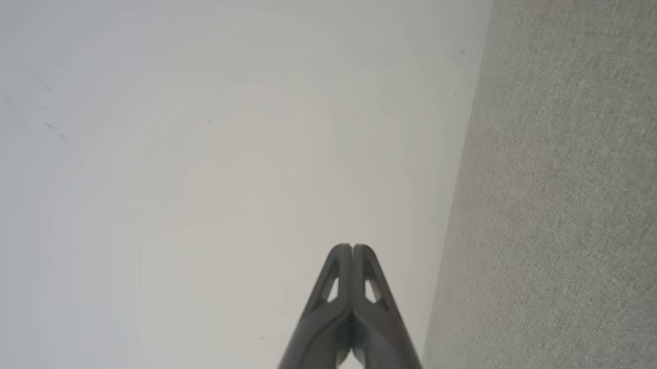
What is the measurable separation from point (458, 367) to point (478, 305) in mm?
88

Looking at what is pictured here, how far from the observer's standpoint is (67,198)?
0.61 m

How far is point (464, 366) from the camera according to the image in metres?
0.34

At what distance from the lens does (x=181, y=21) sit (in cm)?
50.2

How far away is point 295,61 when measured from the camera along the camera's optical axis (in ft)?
1.71

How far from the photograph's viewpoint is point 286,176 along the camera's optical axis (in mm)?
591

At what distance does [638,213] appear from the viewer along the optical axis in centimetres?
14.4

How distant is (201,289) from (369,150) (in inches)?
15.59

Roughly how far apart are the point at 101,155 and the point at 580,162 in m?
0.63

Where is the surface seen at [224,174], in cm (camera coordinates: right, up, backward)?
(-16.5, 1.6, -58.9)

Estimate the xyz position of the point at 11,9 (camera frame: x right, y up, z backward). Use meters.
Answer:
(-0.429, 0.237, -0.500)

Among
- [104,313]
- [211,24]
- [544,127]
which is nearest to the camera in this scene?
[544,127]

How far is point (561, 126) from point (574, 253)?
7.1cm

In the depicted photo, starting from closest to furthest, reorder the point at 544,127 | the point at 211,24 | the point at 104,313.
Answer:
the point at 544,127
the point at 211,24
the point at 104,313

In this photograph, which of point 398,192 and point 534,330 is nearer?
point 534,330

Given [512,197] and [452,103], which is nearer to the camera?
[512,197]

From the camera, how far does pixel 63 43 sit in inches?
20.33

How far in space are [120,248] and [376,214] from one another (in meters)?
0.44

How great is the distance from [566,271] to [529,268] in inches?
1.46

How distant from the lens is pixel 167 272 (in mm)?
656

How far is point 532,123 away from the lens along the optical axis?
229 millimetres

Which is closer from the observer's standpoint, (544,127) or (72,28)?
(544,127)

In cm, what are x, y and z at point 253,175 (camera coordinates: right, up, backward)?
(-11.8, 1.3, -59.0)
